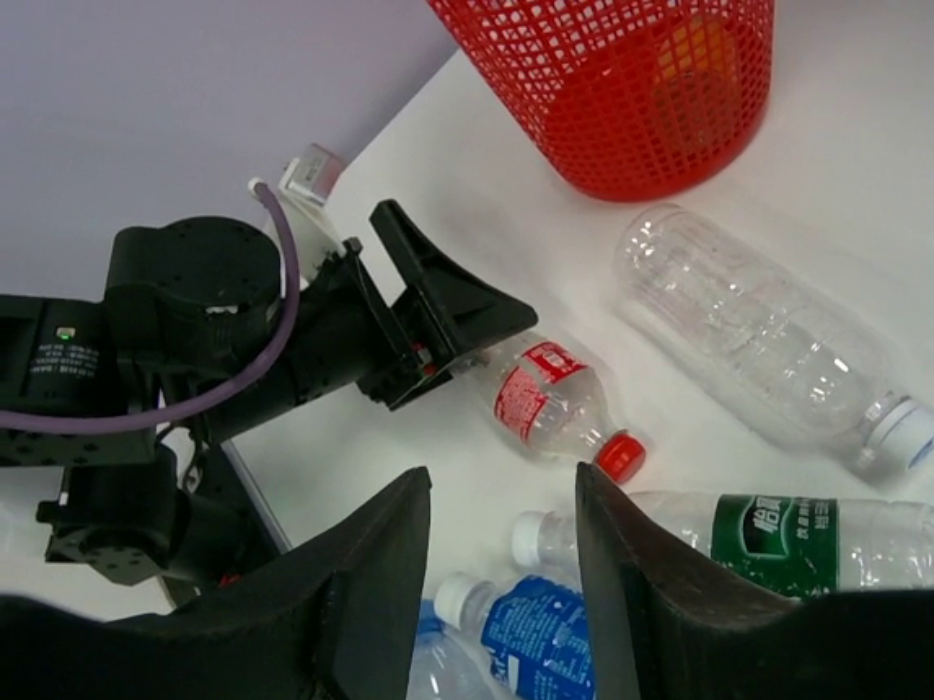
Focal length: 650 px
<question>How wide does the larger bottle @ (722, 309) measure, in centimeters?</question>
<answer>Something like 8.2 centimeters.</answer>
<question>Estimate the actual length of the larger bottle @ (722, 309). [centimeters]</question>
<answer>Roughly 21.7 centimeters at its longest.</answer>
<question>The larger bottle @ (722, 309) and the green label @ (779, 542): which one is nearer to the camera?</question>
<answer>That's the green label.</answer>
